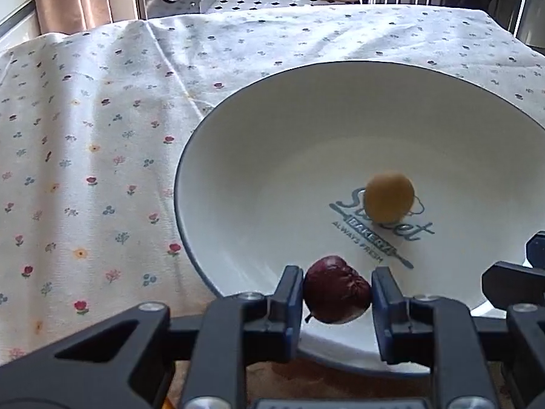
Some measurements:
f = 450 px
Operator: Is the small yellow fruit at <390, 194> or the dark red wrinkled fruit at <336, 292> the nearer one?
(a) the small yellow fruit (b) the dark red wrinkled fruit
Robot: b
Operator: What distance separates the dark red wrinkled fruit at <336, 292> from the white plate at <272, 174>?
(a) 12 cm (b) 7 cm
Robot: a
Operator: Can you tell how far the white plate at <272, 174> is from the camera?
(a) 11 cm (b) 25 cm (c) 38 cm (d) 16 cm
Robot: b
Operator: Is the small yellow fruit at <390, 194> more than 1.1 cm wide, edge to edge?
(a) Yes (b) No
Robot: a
